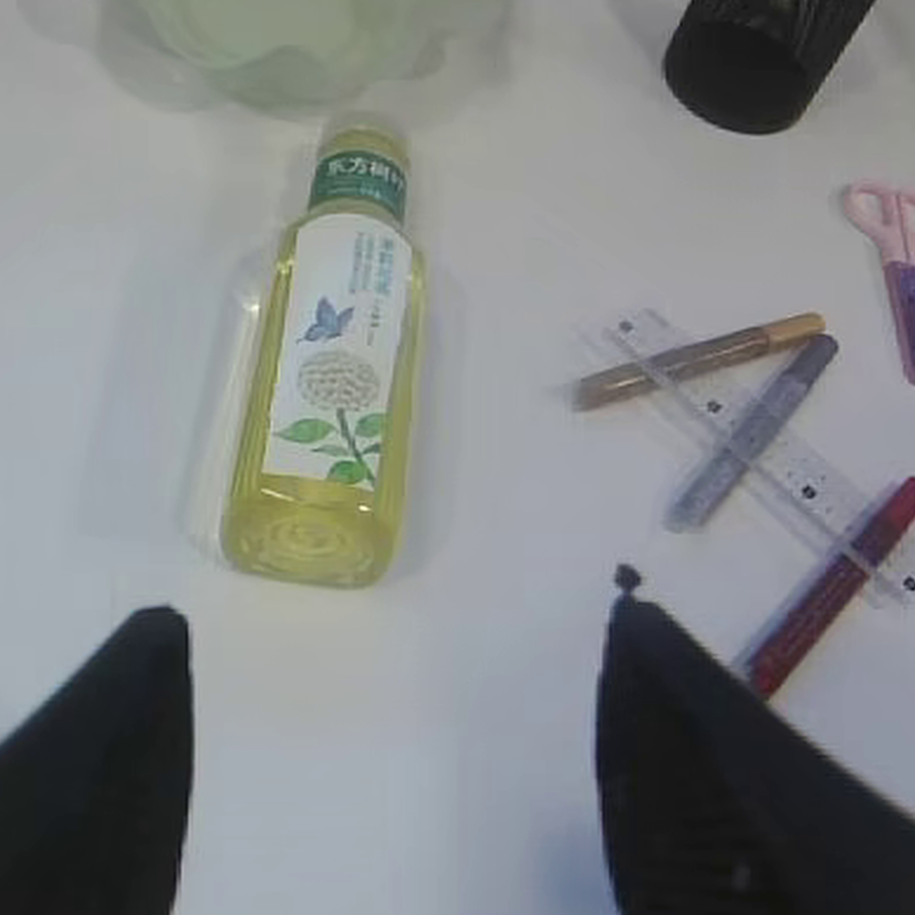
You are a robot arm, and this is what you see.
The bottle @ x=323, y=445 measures 58 mm across.
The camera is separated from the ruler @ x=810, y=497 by 466 mm.
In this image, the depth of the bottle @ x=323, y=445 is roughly 378 mm.
